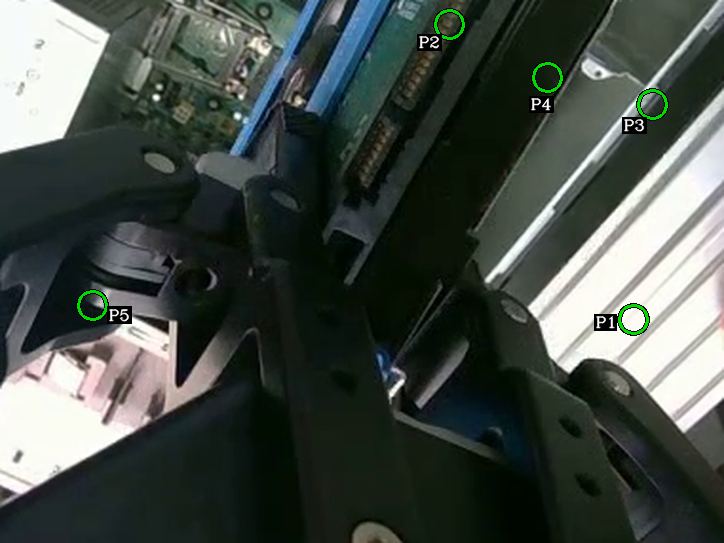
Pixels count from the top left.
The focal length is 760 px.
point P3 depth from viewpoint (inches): 14.0
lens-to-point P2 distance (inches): 4.4
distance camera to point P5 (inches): 4.1
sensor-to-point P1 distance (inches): 24.7
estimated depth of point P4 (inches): 4.4
